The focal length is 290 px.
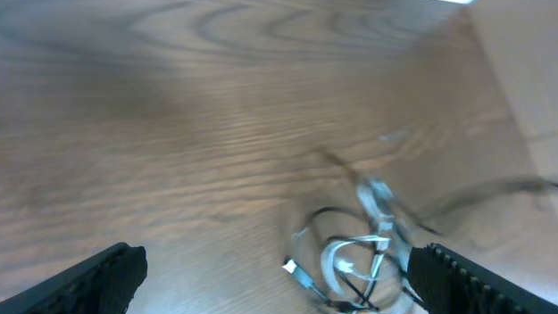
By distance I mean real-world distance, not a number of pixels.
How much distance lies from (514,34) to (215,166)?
0.846m

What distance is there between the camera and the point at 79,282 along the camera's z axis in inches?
2.60

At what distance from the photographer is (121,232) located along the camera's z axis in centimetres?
27.4

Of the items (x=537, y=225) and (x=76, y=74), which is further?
(x=537, y=225)

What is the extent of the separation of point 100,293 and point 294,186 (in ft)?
1.039

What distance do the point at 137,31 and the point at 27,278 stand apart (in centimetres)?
26.8

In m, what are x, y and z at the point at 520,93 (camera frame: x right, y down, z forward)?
(0.629, -0.166, 0.749)

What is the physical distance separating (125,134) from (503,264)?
70.1cm

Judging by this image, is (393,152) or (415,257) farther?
(393,152)

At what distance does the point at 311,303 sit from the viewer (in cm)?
34.9

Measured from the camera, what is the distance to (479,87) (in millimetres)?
717

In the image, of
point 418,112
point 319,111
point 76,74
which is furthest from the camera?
point 418,112

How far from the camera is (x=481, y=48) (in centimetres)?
78.7

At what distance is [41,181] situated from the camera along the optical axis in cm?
25.5

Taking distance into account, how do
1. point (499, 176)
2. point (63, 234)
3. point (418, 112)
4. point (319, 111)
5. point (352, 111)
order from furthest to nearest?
point (499, 176) → point (418, 112) → point (352, 111) → point (319, 111) → point (63, 234)

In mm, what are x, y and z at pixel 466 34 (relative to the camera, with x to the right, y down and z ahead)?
(498, -326, 764)

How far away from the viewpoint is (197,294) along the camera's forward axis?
29.2cm

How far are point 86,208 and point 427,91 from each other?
24.15 inches

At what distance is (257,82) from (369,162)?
0.214 metres

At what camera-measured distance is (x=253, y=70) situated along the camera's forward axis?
0.399 m

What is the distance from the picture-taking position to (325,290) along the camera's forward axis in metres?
0.362

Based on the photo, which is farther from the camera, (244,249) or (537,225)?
(537,225)

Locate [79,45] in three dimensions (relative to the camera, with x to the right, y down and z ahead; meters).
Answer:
(-0.209, -0.116, 0.300)
